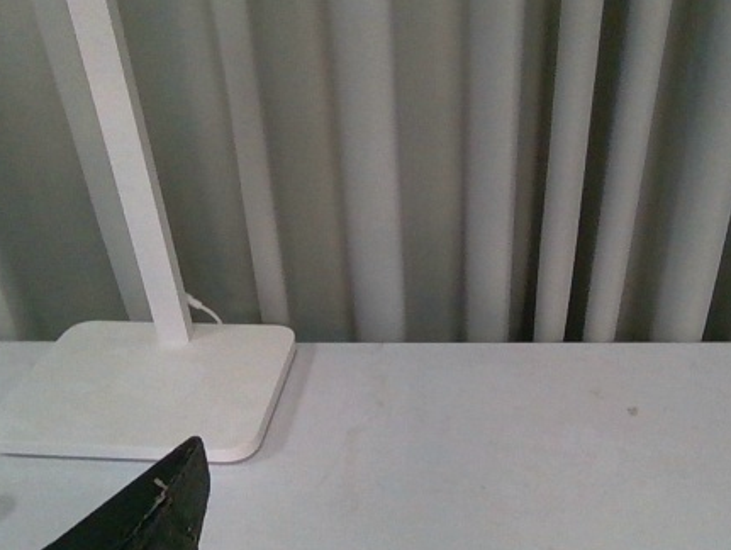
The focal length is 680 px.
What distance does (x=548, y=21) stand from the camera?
500 mm

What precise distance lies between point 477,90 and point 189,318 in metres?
0.297

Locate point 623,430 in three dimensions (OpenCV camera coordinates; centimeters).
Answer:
(18.8, 11.3, 47.6)

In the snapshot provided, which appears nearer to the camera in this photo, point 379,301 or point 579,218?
point 579,218

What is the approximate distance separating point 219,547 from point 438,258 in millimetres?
307

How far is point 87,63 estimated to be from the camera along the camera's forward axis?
1.485ft

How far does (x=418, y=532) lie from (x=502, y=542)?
2.03 inches

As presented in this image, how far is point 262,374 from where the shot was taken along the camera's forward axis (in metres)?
0.531

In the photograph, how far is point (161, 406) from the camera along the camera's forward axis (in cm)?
50.2

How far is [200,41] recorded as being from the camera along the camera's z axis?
1.787 feet

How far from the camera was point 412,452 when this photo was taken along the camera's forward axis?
0.468 metres

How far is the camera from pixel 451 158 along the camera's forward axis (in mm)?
559

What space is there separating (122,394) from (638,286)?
44.1cm

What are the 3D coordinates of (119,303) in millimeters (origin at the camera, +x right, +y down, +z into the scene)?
(-238, 28, 675)

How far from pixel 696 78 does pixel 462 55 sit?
0.178 metres

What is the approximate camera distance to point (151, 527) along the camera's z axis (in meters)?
0.082

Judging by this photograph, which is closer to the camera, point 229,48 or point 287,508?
point 287,508

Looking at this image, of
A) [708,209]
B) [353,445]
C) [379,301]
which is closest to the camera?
[353,445]

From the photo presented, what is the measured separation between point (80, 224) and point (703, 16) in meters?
0.550

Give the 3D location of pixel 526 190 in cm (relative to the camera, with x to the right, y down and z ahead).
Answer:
(13.5, -7.0, 56.0)

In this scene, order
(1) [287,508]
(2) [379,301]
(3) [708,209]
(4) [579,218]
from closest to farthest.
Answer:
(1) [287,508], (3) [708,209], (4) [579,218], (2) [379,301]

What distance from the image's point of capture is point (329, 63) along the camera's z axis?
537 mm

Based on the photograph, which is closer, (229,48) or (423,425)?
(423,425)
